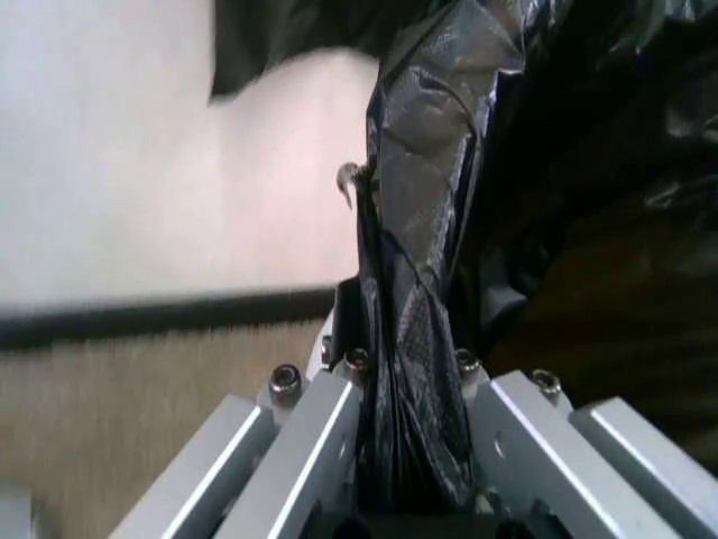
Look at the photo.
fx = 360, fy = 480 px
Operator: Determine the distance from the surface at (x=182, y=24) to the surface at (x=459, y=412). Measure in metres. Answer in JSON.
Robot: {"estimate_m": 0.335}
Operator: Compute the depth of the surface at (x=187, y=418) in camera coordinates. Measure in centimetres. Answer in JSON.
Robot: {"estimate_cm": 42.3}
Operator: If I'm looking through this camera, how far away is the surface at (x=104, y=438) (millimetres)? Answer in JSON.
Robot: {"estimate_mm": 385}
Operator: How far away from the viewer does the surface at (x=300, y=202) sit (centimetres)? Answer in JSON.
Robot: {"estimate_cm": 45.5}
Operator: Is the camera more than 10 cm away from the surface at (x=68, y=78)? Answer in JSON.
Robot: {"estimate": true}
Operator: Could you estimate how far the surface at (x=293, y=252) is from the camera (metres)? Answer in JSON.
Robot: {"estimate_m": 0.498}
